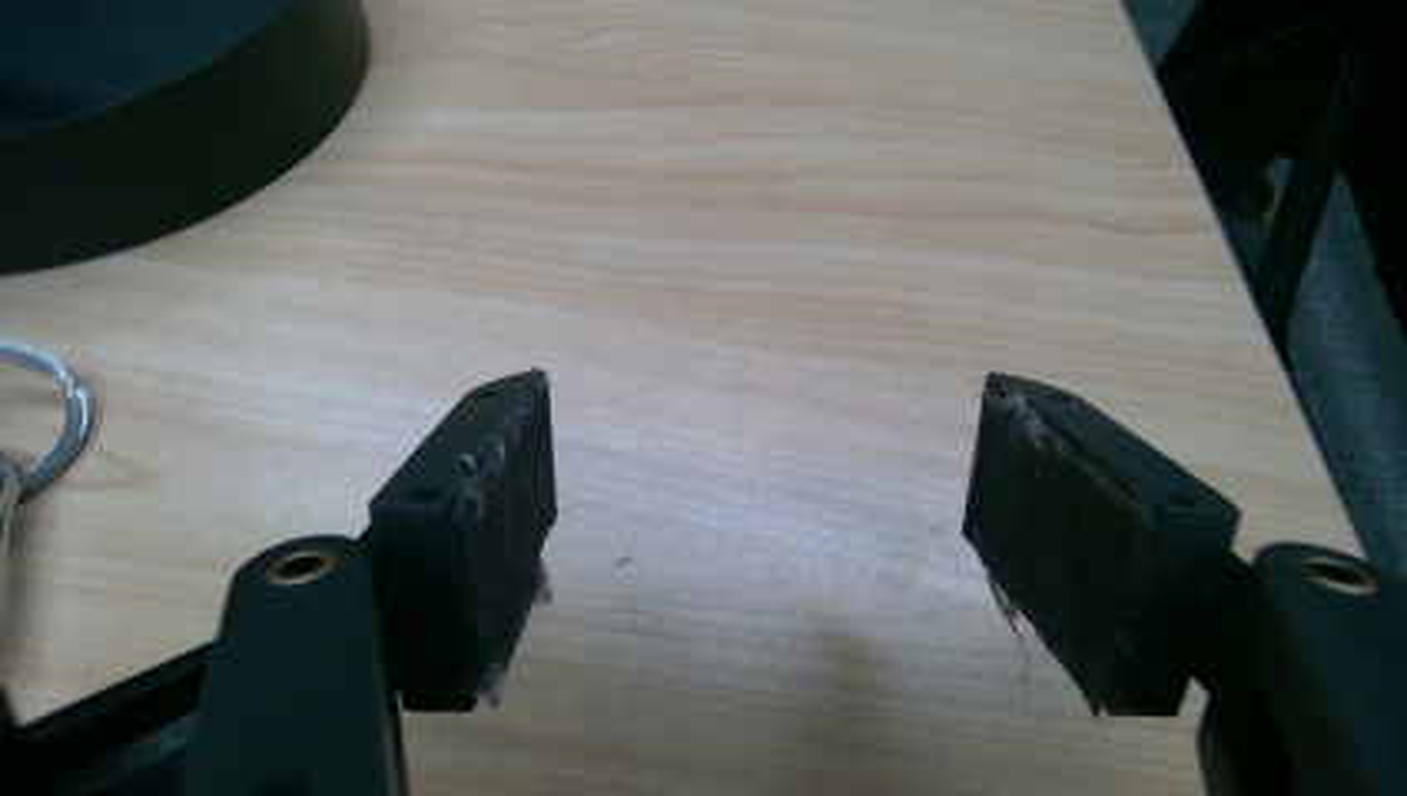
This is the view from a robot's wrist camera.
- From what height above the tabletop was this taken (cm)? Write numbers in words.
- Twelve centimetres
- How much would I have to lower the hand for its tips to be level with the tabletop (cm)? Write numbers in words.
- Two centimetres
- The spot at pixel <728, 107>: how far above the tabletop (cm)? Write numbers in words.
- Zero centimetres
